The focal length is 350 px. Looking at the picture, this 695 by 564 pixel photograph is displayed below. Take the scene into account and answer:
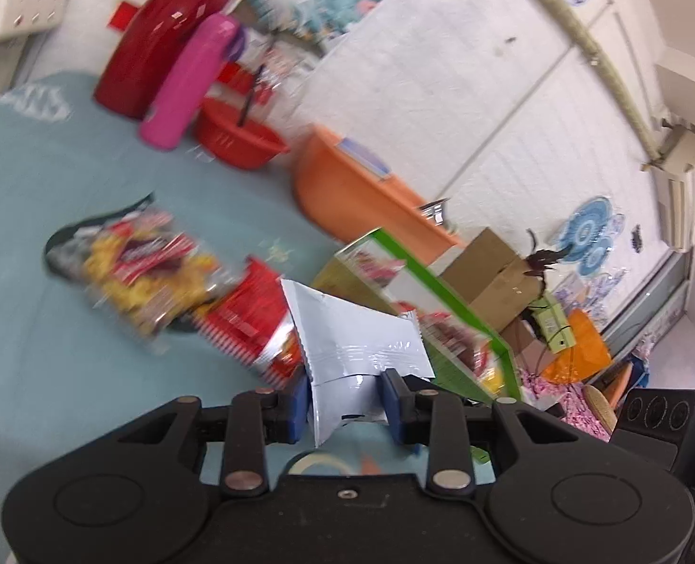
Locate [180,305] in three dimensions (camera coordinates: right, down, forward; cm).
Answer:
(-10.7, 1.4, 20.8)

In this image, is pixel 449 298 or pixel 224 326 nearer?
pixel 224 326

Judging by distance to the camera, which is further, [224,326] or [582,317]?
[582,317]

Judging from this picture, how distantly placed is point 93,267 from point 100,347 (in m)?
0.050

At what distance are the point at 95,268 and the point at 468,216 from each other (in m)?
0.909

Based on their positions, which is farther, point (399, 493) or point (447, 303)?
point (447, 303)

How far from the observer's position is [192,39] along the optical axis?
33.1 centimetres

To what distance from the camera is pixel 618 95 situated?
714 mm

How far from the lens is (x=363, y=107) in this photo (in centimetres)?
65.8

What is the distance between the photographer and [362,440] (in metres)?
0.262

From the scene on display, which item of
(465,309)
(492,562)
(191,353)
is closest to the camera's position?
(492,562)

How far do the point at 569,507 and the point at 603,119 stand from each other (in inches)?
47.75

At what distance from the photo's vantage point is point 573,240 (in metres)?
1.133

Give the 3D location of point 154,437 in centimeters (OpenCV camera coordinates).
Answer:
(-5.1, 4.0, 7.6)

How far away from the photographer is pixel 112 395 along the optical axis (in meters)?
0.156

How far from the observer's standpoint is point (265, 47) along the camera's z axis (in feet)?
1.504

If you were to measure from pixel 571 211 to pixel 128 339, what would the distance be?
1.275 meters

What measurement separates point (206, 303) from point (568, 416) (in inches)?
55.04

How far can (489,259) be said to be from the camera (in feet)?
3.017

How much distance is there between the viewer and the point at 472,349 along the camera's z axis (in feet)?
1.156

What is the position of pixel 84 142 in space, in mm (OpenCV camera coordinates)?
(-299, -161, 295)

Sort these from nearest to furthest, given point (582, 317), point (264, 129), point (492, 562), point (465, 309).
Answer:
1. point (492, 562)
2. point (465, 309)
3. point (264, 129)
4. point (582, 317)

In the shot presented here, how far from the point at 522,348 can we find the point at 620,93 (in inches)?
34.56
